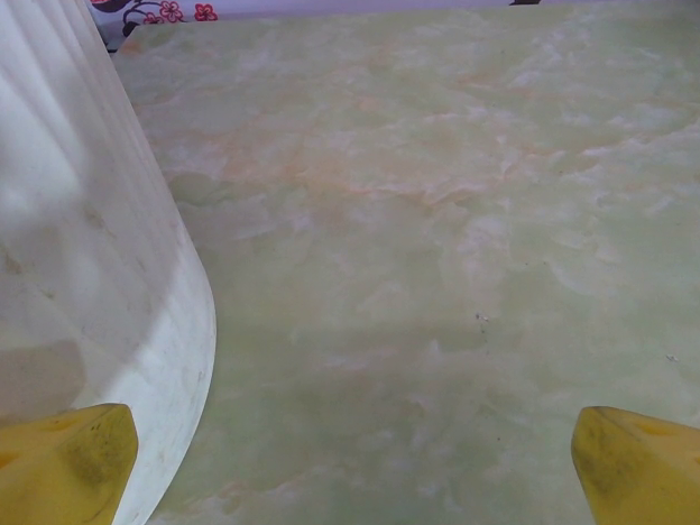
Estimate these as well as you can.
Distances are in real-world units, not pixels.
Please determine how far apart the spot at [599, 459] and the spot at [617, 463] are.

5mm

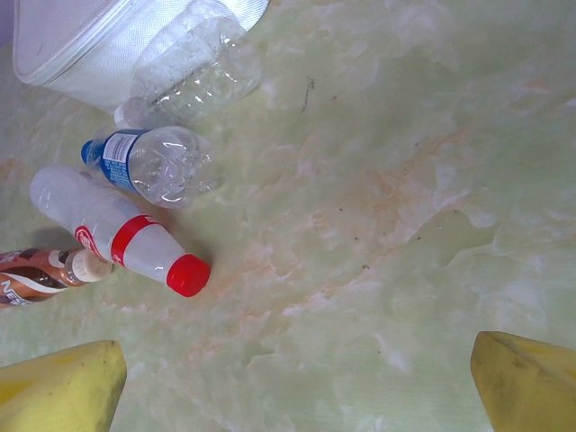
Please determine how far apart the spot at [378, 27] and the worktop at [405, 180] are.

113mm

